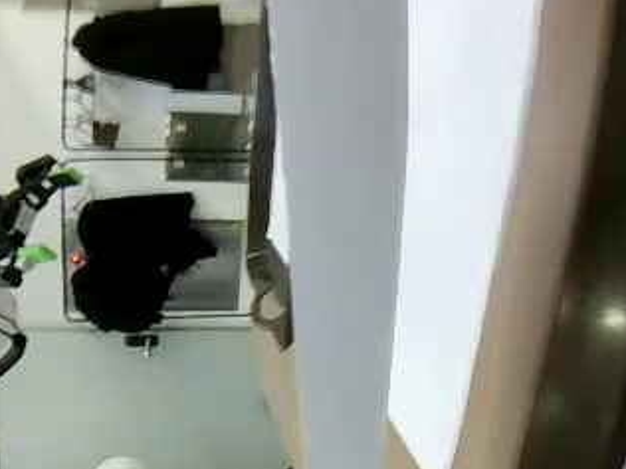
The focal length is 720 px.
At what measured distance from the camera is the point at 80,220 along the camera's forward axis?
4.417 metres

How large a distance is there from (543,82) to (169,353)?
16.266ft

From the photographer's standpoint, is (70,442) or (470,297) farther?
(70,442)

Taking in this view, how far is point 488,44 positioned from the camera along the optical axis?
364mm

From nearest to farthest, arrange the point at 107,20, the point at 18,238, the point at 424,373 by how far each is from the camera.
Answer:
the point at 424,373 → the point at 18,238 → the point at 107,20

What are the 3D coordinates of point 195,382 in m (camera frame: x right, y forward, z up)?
(-0.863, 5.093, -1.071)

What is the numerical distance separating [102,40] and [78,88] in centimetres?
48.0

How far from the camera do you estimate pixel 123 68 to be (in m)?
3.906

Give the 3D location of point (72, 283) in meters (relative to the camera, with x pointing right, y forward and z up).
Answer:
(-1.585, 4.539, -0.296)

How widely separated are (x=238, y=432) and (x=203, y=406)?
0.335 m

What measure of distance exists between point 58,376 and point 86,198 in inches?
55.53

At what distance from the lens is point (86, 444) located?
16.419 ft

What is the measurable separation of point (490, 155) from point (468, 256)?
5.8cm

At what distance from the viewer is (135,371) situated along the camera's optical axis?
16.458 feet

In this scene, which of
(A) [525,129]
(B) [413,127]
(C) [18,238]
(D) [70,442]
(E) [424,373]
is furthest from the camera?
(D) [70,442]

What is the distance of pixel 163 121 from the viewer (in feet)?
14.270

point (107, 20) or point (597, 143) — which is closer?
point (597, 143)

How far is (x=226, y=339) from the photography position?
512.1 centimetres

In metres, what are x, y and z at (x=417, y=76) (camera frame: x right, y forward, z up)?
(0.068, 0.463, 0.106)

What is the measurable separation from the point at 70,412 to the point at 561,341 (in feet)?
17.175

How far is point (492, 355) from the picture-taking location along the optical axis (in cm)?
34.9

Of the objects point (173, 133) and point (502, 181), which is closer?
point (502, 181)

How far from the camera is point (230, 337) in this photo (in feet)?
16.805
